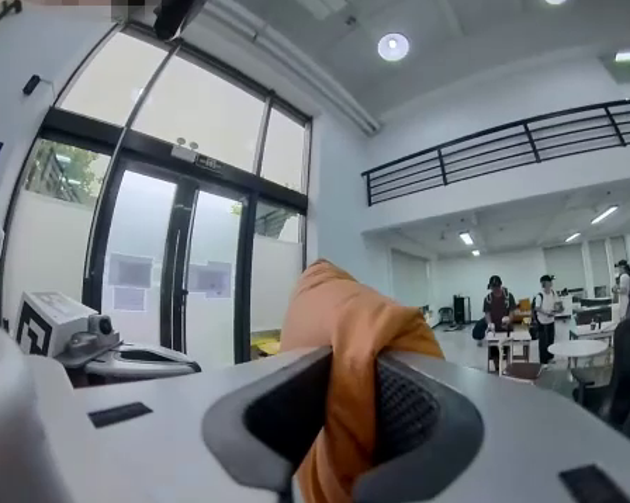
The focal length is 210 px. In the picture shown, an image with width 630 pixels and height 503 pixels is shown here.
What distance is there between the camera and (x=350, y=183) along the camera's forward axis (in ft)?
12.464

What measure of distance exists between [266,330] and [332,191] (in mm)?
2332

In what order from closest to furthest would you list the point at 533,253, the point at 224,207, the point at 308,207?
1. the point at 224,207
2. the point at 308,207
3. the point at 533,253

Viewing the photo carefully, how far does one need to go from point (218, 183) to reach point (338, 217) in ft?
6.123

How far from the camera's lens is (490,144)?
94.19 inches

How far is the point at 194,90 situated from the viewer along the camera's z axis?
2267 mm

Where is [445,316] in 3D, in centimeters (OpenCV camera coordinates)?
(445.4, 235.8, 639.0)

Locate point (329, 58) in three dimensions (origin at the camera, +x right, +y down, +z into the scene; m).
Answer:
(0.141, -3.770, 3.268)

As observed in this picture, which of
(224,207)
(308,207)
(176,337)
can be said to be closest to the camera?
(176,337)

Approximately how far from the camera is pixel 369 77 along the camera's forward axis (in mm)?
3625

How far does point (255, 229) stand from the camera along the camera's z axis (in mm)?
2771

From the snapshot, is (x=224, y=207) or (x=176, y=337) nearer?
(x=176, y=337)

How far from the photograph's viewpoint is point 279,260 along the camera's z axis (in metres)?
2.980

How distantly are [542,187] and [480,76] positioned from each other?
2.444 metres

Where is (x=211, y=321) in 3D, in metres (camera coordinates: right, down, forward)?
(-1.157, 0.767, 2.266)

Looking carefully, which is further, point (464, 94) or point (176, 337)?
point (464, 94)

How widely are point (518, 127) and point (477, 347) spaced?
4433mm

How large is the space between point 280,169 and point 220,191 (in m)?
1.101

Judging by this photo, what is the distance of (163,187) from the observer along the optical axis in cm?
203.6

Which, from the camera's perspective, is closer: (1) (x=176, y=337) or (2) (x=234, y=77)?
(1) (x=176, y=337)

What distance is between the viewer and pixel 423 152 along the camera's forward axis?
3.198 meters

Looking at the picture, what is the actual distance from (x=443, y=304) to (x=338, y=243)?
5531 millimetres

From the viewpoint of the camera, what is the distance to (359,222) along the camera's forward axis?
12.659 ft
